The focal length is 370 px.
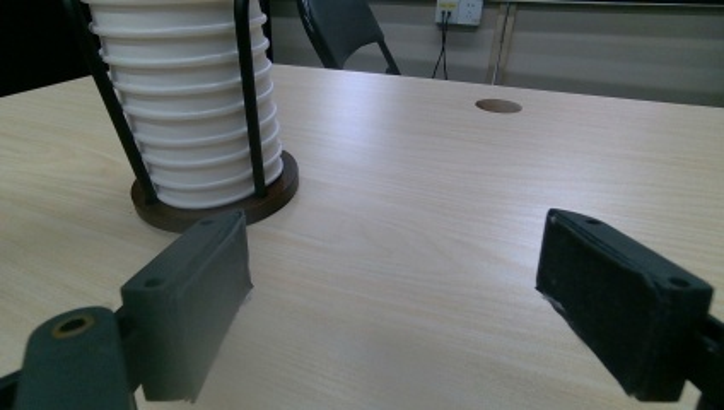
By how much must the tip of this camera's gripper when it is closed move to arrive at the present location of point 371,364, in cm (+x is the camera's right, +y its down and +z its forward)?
(-0.5, 5.6, 3.3)

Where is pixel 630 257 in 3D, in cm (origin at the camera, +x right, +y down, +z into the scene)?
(5.5, 1.1, 7.5)

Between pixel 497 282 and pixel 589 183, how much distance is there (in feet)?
0.453

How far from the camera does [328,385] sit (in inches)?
5.43

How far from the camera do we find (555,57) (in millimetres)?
1383

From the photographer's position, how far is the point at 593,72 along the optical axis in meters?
1.365

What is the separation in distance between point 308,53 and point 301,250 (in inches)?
65.49

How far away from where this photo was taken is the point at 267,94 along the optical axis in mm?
213

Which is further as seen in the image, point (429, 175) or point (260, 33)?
point (429, 175)

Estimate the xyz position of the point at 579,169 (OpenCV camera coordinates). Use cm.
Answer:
(16.6, -2.6, 28.1)

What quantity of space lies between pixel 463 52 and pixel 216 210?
149.4 cm

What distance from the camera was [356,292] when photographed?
0.176m

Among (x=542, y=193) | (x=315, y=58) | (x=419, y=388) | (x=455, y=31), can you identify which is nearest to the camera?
(x=419, y=388)

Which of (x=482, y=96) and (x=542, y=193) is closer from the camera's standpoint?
(x=542, y=193)

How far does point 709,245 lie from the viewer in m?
0.206

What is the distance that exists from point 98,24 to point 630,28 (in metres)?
1.603

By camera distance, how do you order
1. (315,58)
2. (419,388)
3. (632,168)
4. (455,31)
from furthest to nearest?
(315,58)
(455,31)
(632,168)
(419,388)

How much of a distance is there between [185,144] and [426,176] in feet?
0.527

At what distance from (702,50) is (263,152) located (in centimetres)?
164.0

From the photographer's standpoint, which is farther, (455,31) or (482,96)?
(455,31)

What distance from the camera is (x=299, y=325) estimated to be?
16.1 cm

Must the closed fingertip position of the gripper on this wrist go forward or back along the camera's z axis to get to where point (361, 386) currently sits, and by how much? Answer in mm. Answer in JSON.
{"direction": "forward", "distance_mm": 25}

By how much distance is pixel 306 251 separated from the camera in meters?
0.202

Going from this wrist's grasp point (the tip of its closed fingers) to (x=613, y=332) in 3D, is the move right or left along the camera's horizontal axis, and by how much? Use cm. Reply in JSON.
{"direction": "right", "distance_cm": 4.4}

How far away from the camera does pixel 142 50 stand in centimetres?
17.0

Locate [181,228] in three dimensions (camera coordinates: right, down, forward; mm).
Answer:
(-102, 13, 210)

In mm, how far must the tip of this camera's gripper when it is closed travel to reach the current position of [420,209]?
128
